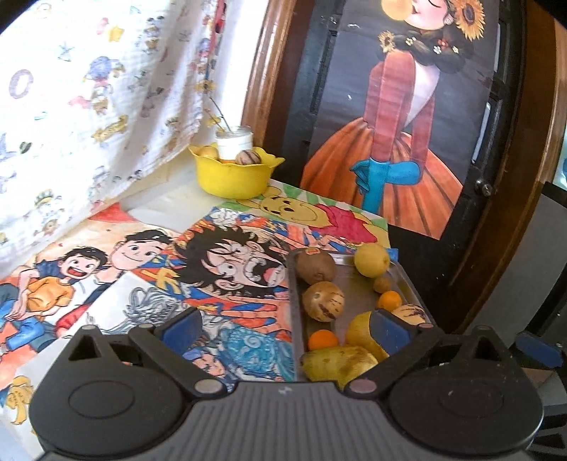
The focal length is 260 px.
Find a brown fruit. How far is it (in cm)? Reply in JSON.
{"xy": [323, 298], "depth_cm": 29.3}
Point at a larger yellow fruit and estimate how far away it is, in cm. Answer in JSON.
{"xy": [371, 256], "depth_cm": 38.5}
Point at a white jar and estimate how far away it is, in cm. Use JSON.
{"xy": [237, 141], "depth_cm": 51.1}
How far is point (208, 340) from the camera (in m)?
0.245
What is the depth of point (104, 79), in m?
0.233
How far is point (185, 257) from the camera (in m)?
0.362
